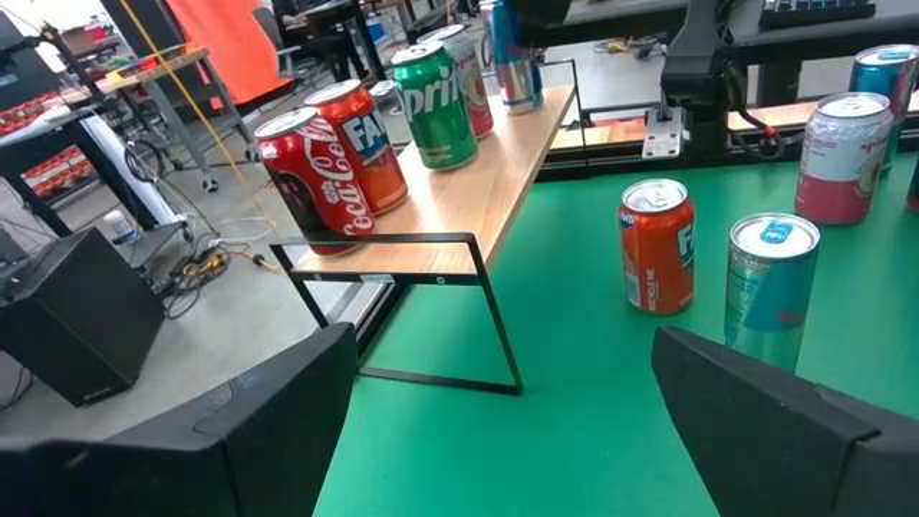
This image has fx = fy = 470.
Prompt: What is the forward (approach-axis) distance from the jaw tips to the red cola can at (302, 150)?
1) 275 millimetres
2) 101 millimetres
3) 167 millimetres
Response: 1

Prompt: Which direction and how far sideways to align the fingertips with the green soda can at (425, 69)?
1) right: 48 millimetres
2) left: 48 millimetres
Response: 2

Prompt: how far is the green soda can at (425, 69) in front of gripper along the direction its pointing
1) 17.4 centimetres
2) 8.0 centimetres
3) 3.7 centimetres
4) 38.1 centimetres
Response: 4

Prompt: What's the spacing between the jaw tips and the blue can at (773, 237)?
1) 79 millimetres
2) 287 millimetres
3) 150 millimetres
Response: 2

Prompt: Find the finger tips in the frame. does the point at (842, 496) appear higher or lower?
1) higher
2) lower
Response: 2

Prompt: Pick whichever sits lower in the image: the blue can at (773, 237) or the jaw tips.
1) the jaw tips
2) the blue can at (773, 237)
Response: 1

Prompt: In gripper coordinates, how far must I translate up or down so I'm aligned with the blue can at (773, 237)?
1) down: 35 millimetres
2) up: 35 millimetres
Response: 1

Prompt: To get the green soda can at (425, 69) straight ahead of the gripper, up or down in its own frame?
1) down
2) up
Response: 2

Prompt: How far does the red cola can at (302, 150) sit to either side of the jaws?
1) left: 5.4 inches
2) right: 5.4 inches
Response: 1

